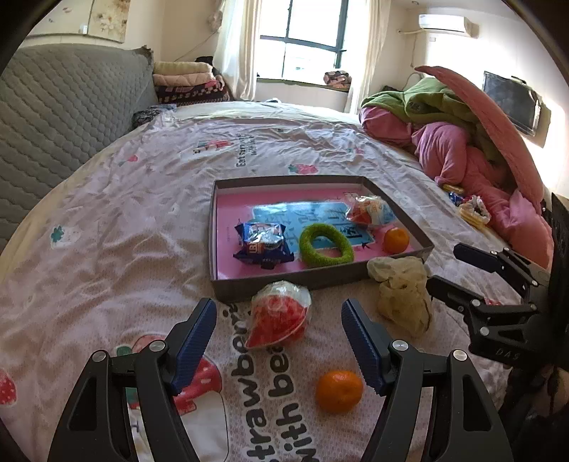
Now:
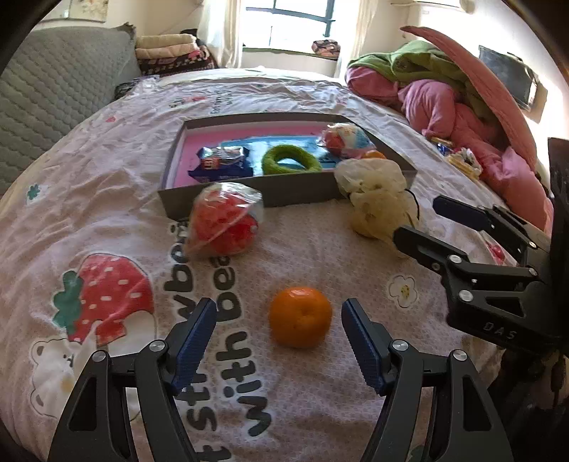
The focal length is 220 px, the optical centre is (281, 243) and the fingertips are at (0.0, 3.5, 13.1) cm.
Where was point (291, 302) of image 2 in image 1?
[335, 385]
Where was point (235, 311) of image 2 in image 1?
[289, 388]
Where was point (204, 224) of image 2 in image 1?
[268, 329]
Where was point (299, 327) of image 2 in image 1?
[340, 402]
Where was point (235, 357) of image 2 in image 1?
[290, 422]
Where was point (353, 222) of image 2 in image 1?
[380, 308]
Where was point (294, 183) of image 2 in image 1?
[332, 272]
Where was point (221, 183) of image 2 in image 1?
[275, 285]
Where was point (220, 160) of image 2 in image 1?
[263, 244]
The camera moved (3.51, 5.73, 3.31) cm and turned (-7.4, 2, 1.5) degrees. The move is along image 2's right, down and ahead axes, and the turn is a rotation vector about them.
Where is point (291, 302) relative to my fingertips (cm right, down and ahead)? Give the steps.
Same point in image 1: (335, 385)
Lens distortion: too large to triangulate
Estimated depth ≈ 12.5 cm
Right of the camera = (x - centre x) · depth / focal length = (291 - 281) · 12.5 / 220 = 0.6 cm
Down from the camera = (y - centre y) · depth / focal length = (302 - 243) · 12.5 / 220 = 3.4 cm
Offset = (right, down, depth) - fingertips = (0.6, 3.4, 12.5) - (0.0, 3.5, 13.1) = (0.6, -0.1, -0.6) cm
Would closing now pinch that exact spot? yes
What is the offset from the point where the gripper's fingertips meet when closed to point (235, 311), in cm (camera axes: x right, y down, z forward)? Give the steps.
Same point in image 1: (289, 388)
Lens distortion: too large to triangulate
Estimated depth ≈ 14.1 cm
Right of the camera ≈ -3.1 cm
Down from the camera ≈ 4.6 cm
Offset = (right, down, depth) - fingertips = (-3.1, 4.6, 14.1) - (0.0, 3.5, 13.1) = (-3.1, 1.1, 1.0) cm
Would closing now pinch that exact spot? maybe
